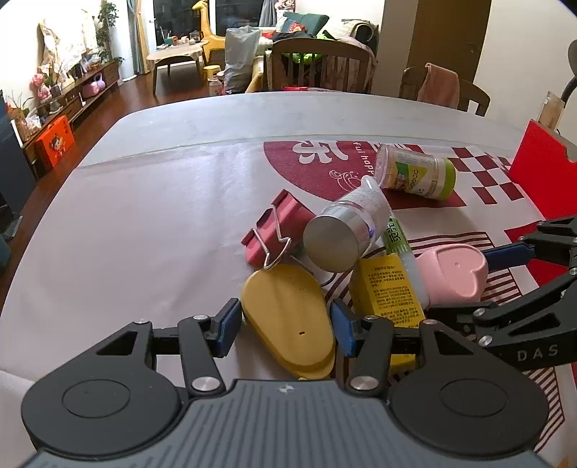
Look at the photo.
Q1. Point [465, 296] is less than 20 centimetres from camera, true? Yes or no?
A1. Yes.

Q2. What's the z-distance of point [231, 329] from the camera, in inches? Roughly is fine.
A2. 5 inches or so.

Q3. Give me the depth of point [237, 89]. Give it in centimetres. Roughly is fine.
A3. Maybe 202 centimetres.

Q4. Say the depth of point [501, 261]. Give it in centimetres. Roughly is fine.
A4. 16 centimetres.

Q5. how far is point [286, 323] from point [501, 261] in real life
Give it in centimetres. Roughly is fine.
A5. Straight line: 17 centimetres.

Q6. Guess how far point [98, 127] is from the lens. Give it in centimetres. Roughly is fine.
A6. Around 198 centimetres.

